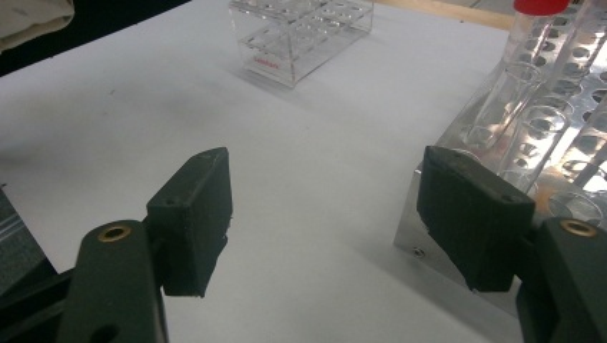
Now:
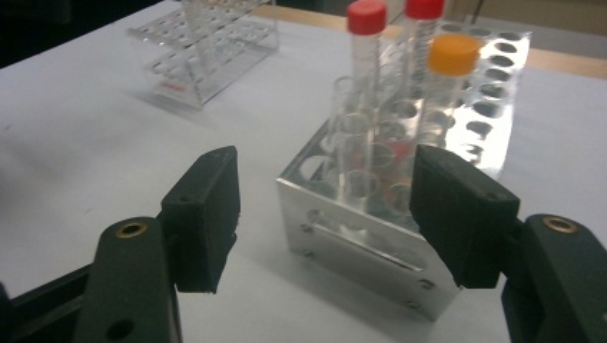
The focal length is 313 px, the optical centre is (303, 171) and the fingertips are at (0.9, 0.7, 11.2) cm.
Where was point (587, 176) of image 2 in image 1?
out of view
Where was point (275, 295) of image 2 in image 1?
[381, 291]
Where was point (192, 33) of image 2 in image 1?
[294, 8]
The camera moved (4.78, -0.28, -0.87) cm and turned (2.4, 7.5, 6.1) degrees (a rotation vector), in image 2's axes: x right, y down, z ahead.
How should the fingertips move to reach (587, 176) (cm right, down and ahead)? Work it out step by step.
Match in image 1: out of view, so can't triangulate
Estimated depth ~ 25.0 cm
Right of the camera ~ 23.0 cm
Down from the camera ~ 0.4 cm
From the fingertips = (right, down, depth) - fingertips = (23.0, 0.4, 25.0) - (0.9, 0.7, 11.2) = (22.1, -0.3, 13.8) cm
Would the fingertips close on that exact spot? no
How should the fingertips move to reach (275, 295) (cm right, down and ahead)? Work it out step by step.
Match in image 1: (381, 291)
Lens distortion: small
With the camera's turn undone = (381, 291) rotated by (-2.4, -7.5, -6.1) degrees = (352, 296)
Parallax in x = 352 - 275 = 77 px
Pixels from centre = 352 - 303 = 49 px
Depth = (focal length * move right - pixels from centre * move ahead) / parallax = (313 * 4.78 - 49 * (-0.87)) / 77 = (1496.14 - (-42.63)) / 77 = 1538.77 / 77 = 20.0 cm
Right of the camera = (x - centre x) * depth / focal length = (275 - 303) * 20.0 / 313 = -1.8 cm
Down from the camera = (y - centre y) * depth / focal length = (295 - 171) * 20.0 / 313 = 7.9 cm
From the fingertips = (right, down, depth) - fingertips = (-1.8, 7.9, 20.0) - (0.9, 0.7, 11.2) = (-2.7, 7.2, 8.8) cm
Would the fingertips close on that exact spot? no
